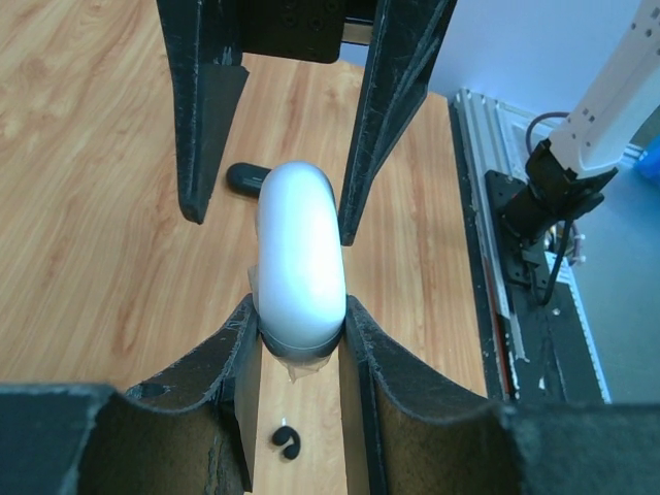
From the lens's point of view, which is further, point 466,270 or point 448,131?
point 448,131

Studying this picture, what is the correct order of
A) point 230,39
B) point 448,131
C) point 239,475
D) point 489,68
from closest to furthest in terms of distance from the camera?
1. point 239,475
2. point 230,39
3. point 448,131
4. point 489,68

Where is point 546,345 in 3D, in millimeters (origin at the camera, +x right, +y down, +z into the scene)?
(254, 116, 536)

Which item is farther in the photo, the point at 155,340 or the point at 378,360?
the point at 155,340

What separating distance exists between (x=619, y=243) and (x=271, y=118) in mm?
568

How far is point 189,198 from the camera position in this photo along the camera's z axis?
5.32 inches

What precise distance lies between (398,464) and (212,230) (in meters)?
0.430

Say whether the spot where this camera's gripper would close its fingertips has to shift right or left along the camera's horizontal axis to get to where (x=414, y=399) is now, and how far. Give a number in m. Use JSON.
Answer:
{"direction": "right", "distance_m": 0.022}

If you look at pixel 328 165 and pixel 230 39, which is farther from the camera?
pixel 328 165

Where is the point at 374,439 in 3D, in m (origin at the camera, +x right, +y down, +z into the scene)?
(0.007, 0.031, 0.072)

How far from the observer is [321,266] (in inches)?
4.65

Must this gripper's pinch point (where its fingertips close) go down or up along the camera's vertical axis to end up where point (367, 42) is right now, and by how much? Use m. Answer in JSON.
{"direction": "up", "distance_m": 0.100}

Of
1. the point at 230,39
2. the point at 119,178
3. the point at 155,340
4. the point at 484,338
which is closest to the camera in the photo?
the point at 230,39

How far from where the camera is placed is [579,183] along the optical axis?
1.683ft

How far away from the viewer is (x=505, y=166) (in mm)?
728

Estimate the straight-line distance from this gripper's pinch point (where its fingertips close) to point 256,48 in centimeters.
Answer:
10.3

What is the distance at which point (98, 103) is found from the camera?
0.506 meters

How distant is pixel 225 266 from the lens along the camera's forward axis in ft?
1.464

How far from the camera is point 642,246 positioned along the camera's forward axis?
73.2 centimetres

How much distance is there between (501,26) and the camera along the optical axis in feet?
2.399

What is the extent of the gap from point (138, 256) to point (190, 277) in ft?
0.175

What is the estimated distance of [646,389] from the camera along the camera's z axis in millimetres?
554

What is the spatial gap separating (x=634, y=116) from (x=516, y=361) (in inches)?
10.90

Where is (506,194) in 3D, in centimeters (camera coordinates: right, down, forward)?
(25.8, -7.8, 66.5)

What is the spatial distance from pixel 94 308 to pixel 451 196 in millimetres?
473

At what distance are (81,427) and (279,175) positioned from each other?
111 millimetres

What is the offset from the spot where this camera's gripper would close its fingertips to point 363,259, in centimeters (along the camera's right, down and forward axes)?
(4.7, -0.5, 36.6)
